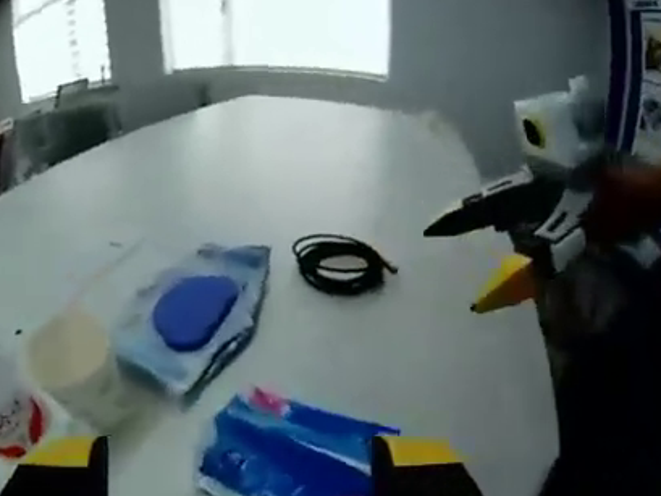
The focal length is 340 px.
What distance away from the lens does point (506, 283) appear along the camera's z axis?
205 millimetres

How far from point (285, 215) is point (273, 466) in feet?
1.337

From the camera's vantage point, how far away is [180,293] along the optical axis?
350mm

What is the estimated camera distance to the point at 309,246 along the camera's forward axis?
469mm

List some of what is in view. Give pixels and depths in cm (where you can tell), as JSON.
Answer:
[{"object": "coiled black cable", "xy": [340, 262]}, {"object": "paper cup", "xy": [79, 361], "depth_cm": 18.3}, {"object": "white table", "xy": [285, 167], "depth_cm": 74.2}, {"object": "blue tissue pack", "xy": [291, 466], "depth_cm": 19.0}]

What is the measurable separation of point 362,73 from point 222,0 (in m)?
1.260

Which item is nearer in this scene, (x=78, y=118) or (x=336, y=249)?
(x=336, y=249)

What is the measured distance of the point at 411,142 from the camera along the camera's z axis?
101.4cm

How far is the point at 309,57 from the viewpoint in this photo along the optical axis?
2.220m

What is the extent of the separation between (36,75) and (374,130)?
14.558ft

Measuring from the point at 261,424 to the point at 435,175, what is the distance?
71.6cm

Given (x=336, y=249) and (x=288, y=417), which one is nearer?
(x=288, y=417)

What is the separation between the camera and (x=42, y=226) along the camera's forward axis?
479 mm

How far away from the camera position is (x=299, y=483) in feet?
0.612

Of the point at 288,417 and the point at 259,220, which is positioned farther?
the point at 259,220

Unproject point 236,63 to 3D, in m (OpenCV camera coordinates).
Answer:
(-0.664, -1.478, 2.382)

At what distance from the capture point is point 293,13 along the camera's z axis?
2.077 m

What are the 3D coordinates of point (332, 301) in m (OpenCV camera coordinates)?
(0.002, 0.060, 0.387)
